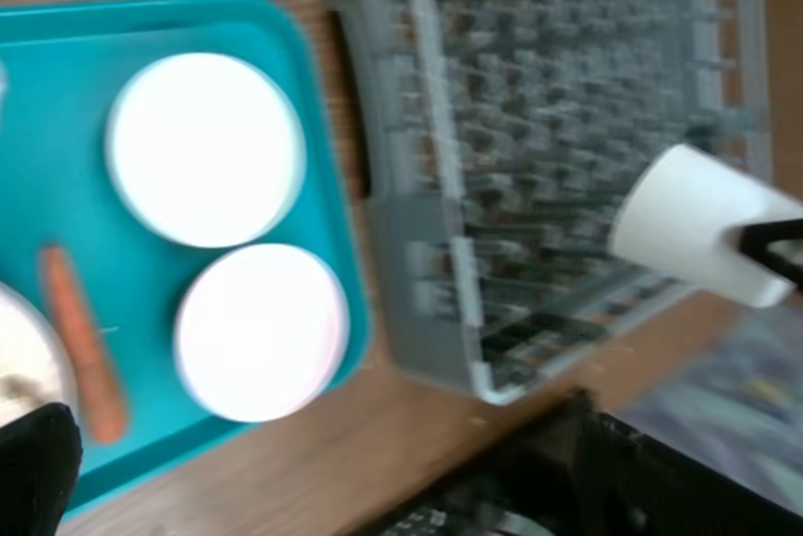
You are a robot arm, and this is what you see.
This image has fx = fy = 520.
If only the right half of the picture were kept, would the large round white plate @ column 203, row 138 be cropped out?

yes

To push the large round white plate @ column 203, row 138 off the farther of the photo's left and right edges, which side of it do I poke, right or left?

left

